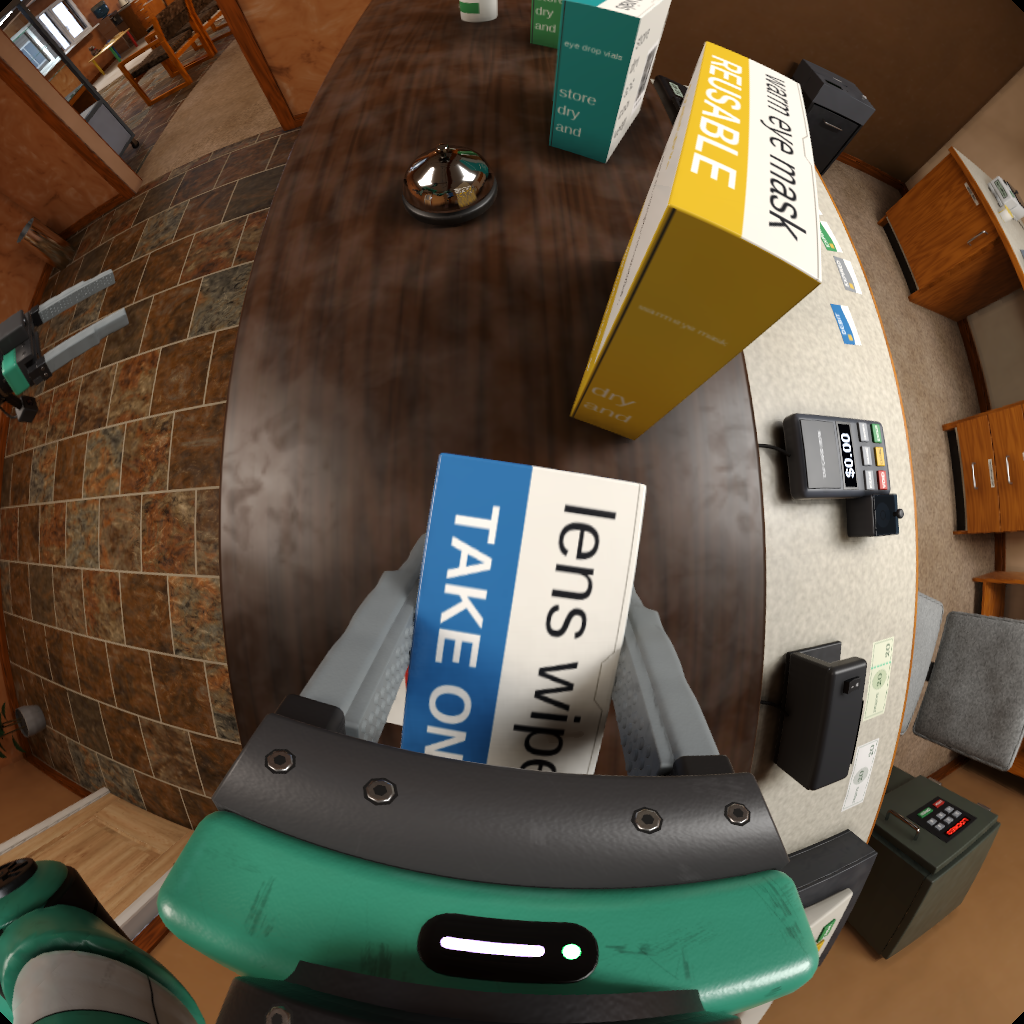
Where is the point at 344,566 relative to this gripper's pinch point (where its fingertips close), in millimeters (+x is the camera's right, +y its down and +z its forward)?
(-124, 18, 124)

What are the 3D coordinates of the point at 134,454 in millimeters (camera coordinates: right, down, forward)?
(-1673, -255, 1385)

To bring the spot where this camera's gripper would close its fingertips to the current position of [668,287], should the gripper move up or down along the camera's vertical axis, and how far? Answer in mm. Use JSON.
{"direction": "up", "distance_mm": 96}

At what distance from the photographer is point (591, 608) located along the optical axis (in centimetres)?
11.1

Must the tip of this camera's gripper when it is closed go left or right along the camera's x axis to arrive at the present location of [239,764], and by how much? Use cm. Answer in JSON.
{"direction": "left", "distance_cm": 4.2}

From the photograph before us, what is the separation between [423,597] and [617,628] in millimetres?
52

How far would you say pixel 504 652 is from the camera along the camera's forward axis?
110 mm

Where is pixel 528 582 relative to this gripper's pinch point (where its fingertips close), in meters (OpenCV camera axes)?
(0.000, -0.002, -0.056)

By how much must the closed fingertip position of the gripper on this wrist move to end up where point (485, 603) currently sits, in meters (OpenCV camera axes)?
(-0.011, 0.003, -0.056)

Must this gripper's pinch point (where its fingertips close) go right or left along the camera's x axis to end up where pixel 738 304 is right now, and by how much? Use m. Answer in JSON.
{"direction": "right", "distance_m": 0.070}

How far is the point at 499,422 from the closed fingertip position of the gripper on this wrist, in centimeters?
15.6

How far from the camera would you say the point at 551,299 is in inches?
12.01

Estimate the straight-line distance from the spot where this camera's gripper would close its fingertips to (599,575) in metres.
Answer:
0.059

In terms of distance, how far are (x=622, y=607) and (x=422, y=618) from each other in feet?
0.175

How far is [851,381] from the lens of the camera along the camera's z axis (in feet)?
1.925

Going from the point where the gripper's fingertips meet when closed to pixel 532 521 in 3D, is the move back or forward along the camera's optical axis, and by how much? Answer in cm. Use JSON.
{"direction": "back", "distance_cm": 5.5}

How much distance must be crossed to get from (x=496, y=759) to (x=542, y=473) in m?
0.081

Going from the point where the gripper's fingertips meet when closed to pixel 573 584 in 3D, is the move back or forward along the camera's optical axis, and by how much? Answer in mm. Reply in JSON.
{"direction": "back", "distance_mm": 56}

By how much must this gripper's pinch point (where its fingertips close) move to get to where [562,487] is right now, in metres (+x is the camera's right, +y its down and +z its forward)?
(0.009, -0.027, -0.054)

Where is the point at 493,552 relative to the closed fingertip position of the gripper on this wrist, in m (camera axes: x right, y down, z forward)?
(-0.009, -0.010, -0.055)
